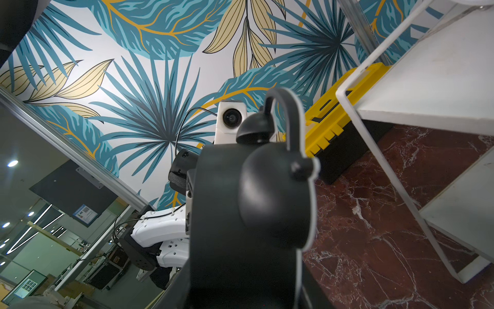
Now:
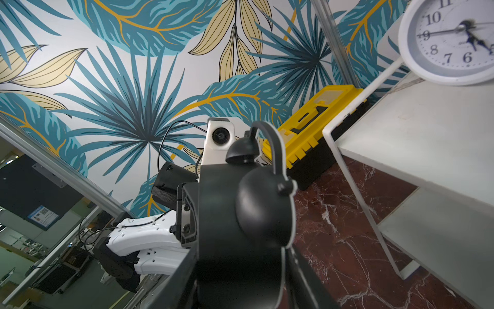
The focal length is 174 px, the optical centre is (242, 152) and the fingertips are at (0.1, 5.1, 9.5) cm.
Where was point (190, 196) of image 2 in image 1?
[190, 181]
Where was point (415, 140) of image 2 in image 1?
[457, 79]
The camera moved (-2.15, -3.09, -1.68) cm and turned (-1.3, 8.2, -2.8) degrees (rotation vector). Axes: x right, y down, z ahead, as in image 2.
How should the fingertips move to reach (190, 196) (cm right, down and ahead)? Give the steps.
Same point in image 1: (190, 181)
Lens distortion: small
Corrected for the turn = (190, 181) rotated by (1.3, -8.2, 2.8) degrees = (160, 175)
Shift in x = 160 - 190 = -30 px
Pixels from centre = 160 - 242 = -82 px
Depth = (focal length × move right - pixels from centre × move ahead) / shift = (174 × (-2.15) - (-82) × (-1.68)) / (-30) = (-374.1 - 137.76) / (-30) = -511.86 / (-30) = 17.1 cm
Right of the camera ≈ -5.2 cm
Down from the camera ≈ 4.1 cm
Offset = (right, down, depth) - fingertips = (-5.2, 4.1, 17.1) - (0.1, 5.1, 9.5) = (-5.3, -1.0, 7.6) cm
Would the fingertips close on that exact spot? no
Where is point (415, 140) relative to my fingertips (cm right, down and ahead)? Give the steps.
Same point in image 1: (457, 79)
Lens distortion: small
Corrected for the turn = (457, 79) rotated by (1.3, -8.2, 2.8) degrees = (407, 94)
Shift in y = 94 - 140 = -46 px
Pixels from centre = 94 - 152 = -58 px
Depth = (focal length × move down - pixels from centre × move ahead) / shift = (174 × (-3.09) - (-58) × (-1.68)) / (-46) = (-537.66 - 97.44) / (-46) = -635.1 / (-46) = 13.8 cm
Right of the camera ≈ 13.8 cm
Down from the camera ≈ -0.8 cm
Offset = (right, down, depth) - fingertips = (13.8, -0.8, 13.8) - (0.1, 5.1, 9.5) = (13.7, -5.9, 4.3) cm
Would the fingertips close on that exact spot? no
